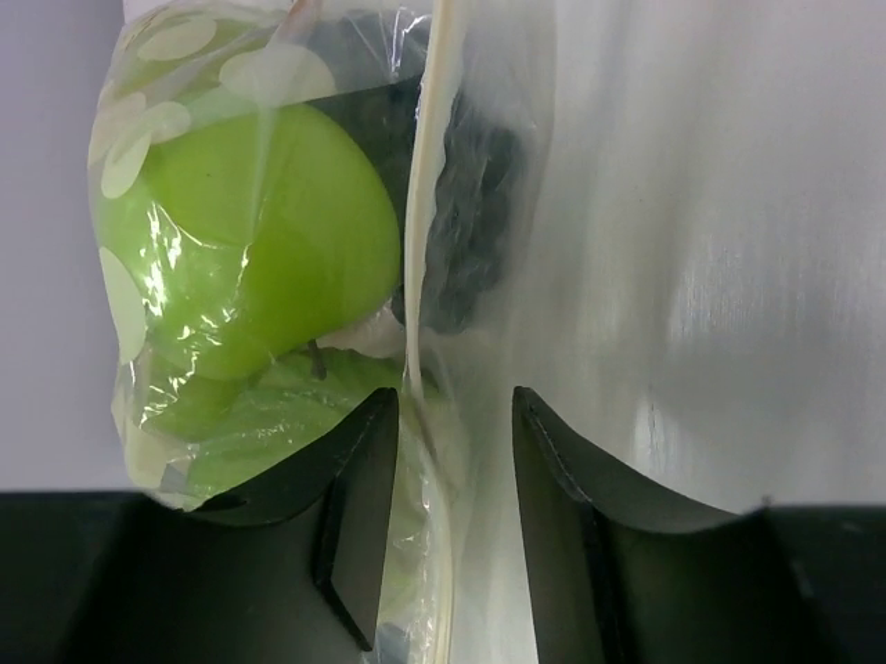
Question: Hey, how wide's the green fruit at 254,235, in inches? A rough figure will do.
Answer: about 3 inches

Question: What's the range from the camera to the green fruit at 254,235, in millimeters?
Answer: about 129 millimeters

